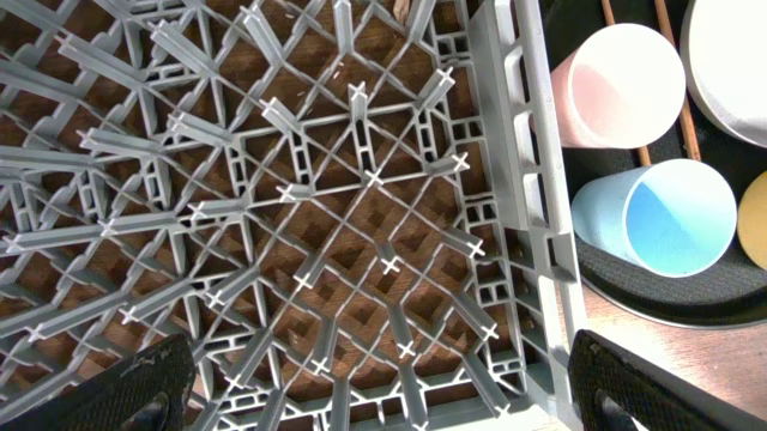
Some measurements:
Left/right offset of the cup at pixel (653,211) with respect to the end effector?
right by 21 cm
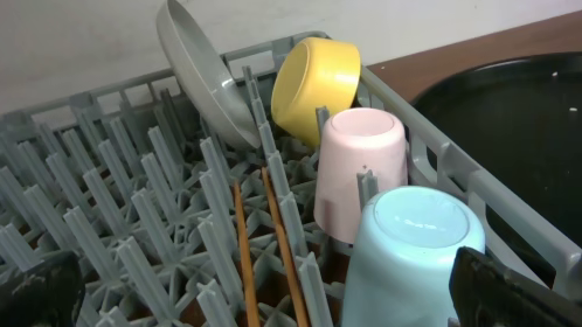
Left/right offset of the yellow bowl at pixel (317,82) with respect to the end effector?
right by 4 cm
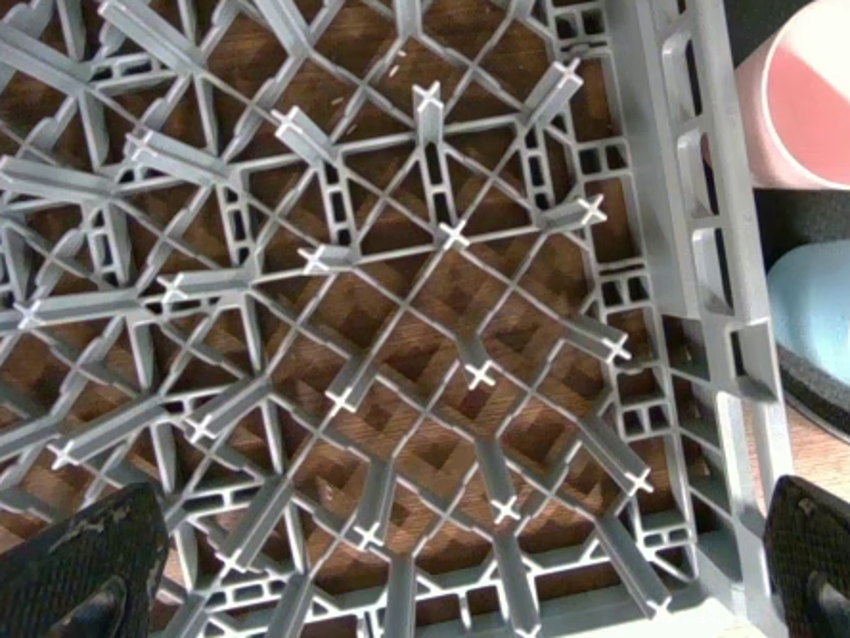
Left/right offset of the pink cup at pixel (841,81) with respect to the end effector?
right by 16 cm
